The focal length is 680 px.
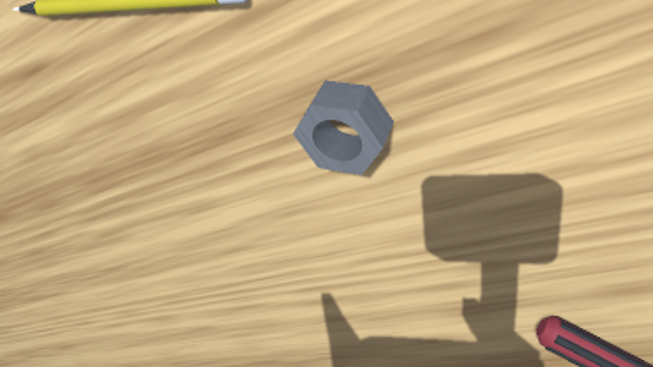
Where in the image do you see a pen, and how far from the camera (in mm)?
(140, 0), 261 mm

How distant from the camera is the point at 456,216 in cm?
29.5

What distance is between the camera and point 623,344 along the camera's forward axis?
316mm

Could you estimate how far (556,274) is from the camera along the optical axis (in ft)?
0.982

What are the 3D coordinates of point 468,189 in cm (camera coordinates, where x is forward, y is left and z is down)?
(28.3, -5.9, 0.2)

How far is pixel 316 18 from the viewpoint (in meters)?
0.249

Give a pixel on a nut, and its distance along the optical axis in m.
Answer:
[341,143], 0.279 m

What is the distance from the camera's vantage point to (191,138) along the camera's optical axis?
31.7 cm

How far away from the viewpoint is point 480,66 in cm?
24.1

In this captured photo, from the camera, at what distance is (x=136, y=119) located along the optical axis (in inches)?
12.61

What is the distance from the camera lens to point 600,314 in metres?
0.308
